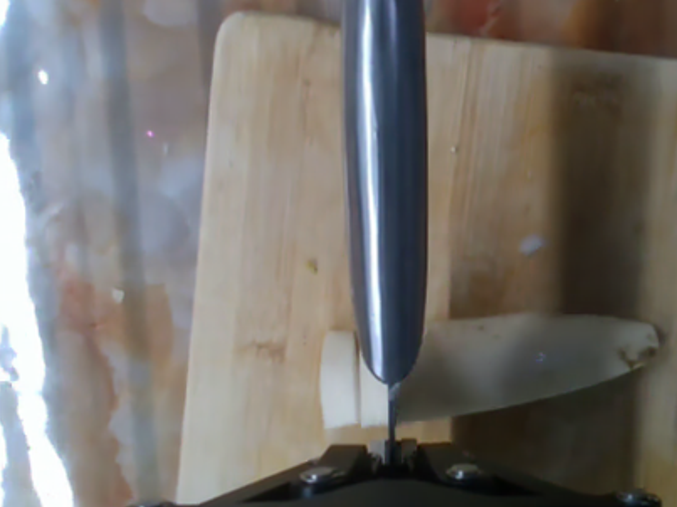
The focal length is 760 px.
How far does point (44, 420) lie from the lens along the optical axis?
343mm

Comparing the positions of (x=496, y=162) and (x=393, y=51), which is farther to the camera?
(x=496, y=162)

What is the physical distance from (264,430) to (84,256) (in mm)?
106

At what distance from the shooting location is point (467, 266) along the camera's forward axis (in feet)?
0.97

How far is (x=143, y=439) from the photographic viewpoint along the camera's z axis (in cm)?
33.9

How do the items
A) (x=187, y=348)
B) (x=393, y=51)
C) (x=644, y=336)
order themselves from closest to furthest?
(x=393, y=51), (x=644, y=336), (x=187, y=348)

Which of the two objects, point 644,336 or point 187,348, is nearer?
point 644,336

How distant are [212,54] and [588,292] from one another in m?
0.18

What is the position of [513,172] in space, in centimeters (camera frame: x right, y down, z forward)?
(6.8, -3.2, 28.9)

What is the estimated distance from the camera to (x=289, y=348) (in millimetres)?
307

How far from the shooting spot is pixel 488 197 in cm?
29.1

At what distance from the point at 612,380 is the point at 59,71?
0.838 feet

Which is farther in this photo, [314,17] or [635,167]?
[314,17]

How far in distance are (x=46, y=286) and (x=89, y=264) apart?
0.070 feet

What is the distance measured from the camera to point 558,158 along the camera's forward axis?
286 millimetres

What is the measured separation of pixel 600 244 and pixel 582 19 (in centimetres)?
9.0

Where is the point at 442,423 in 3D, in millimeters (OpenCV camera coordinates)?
(41, 67, 294)

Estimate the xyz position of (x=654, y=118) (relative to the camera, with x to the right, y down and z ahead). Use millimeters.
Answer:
(120, -51, 279)

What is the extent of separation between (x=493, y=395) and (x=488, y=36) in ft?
0.46

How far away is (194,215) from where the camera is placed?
1.058 ft

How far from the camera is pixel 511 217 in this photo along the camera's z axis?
0.955 feet

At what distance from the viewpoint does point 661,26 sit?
0.29m

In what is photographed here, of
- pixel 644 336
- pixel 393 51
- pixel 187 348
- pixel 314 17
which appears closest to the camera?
pixel 393 51
